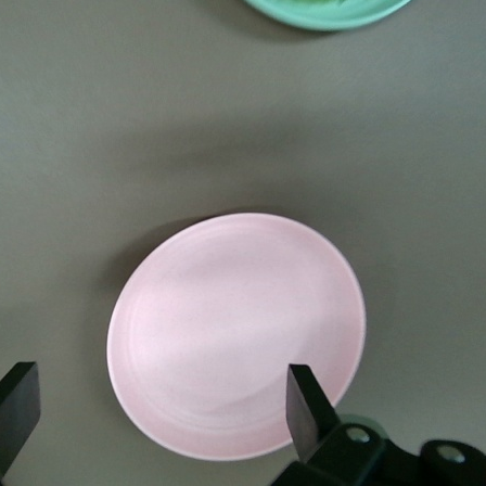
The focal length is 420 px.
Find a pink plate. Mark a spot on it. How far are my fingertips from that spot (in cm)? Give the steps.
Where the fingertips would meet: at (162, 389), depth: about 16.4 cm
Pink plate: at (246, 295), depth: about 33.3 cm
Ahead = object depth - fingertip depth = 33.3 - 16.4 = 16.9 cm
Right of the fingertips: about 5.6 cm
Down from the fingertips: about -1.1 cm
Distance = sqrt(ahead^2 + right^2 + down^2) = sqrt(16.9^2 + 5.6^2 + (-1.1)^2) = 17.8 cm
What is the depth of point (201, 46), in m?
0.289
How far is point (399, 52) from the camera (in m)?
0.312
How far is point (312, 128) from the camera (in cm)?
31.5
